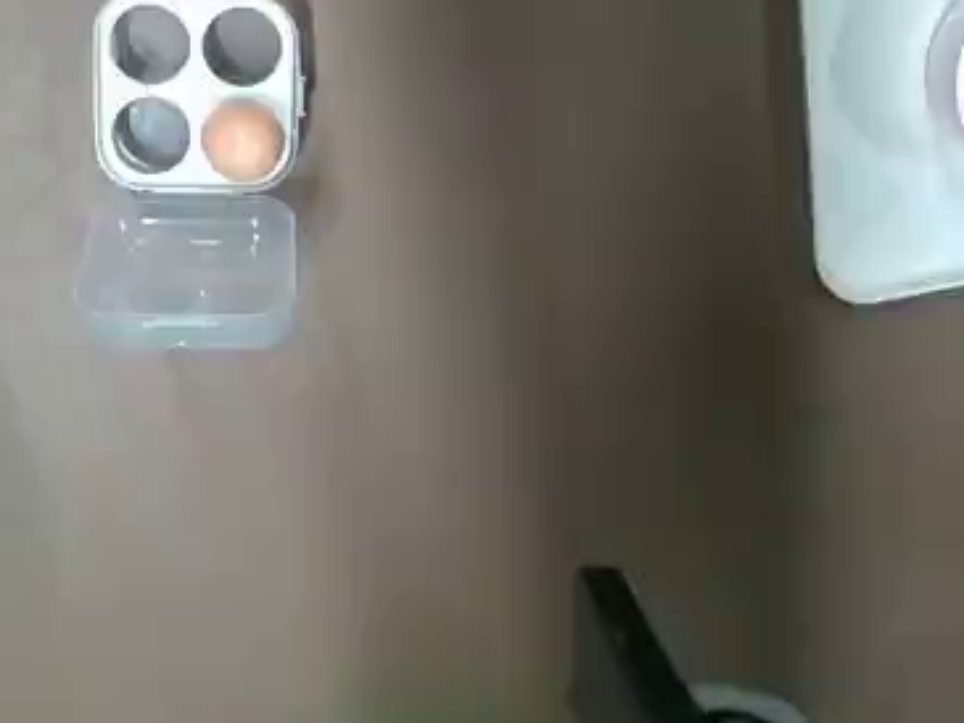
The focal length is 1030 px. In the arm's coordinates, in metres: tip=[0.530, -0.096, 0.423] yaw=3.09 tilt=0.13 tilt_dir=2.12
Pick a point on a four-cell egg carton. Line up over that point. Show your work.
Four-cell egg carton: pixel (188, 267)
Spot straight below the gripper: (272, 174)
Error right in the picture ≈ -0.042 m
Error up in the picture ≈ -0.041 m
Picture right, in the arm's axes = (cos(yaw), sin(yaw)) = (cos(3.09), sin(3.09)) = (-0.999, 0.052)
Picture up, in the arm's axes = (-sin(yaw), cos(yaw)) = (-0.052, -0.999)
Move = error right × picture right + error up × picture up = -0.042 × (-0.999, 0.052) + (-0.041) × (-0.052, -0.999) = (0.044, 0.039) m
Goal = tip + move = (0.530, -0.096) + (0.044, 0.039) = (0.574, -0.057) m
Distance to move = √(0.044² + 0.039²) = 0.059 m
Lined up before the move (within 0.02 m)? 0.059 ≥ 0.02, so no
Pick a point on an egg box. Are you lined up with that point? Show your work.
Egg box: pixel (183, 56)
Spot straight below the gripper: (272, 174)
Error right in the picture ≈ -0.045 m
Error up in the picture ≈ 0.059 m
Picture right, in the arm's axes = (cos(yaw), sin(yaw)) = (cos(3.09), sin(3.09)) = (-0.999, 0.052)
Picture up, in the arm's axes = (-sin(yaw), cos(yaw)) = (-0.052, -0.999)
Move = error right × picture right + error up × picture up = -0.045 × (-0.999, 0.052) + 0.059 × (-0.052, -0.999) = (0.042, -0.061) m
Goal = tip + move = (0.530, -0.096) + (0.042, -0.061) = (0.572, -0.157) m
Distance to move = √(0.042² + (-0.061)²) = 0.074 m
Lined up (within 0.02 m)? 0.074 ≥ 0.02, so no
